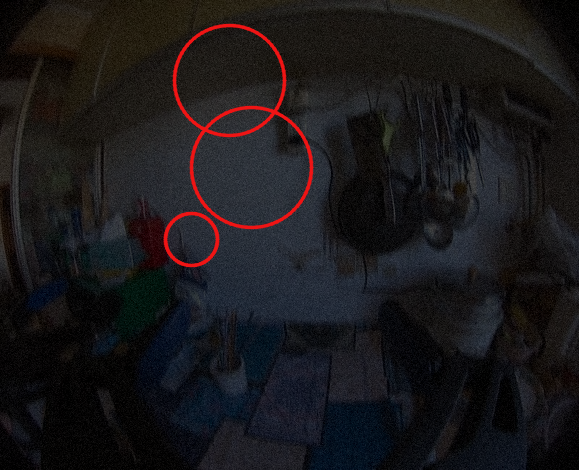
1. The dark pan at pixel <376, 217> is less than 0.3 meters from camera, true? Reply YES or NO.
NO
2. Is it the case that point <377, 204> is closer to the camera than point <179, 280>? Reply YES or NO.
YES
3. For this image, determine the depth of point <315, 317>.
Around 0.729 meters.
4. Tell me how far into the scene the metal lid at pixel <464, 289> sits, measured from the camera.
That's 0.411 meters.
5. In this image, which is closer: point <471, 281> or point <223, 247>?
Point <471, 281> is nearer the lens.
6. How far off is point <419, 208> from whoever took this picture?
Its depth is about 0.503 meters.
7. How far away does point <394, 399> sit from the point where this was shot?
Depth: 0.411 meters.
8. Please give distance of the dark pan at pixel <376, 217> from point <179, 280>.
Just about 0.653 meters.
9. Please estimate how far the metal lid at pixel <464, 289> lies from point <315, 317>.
Roughly 0.490 meters.
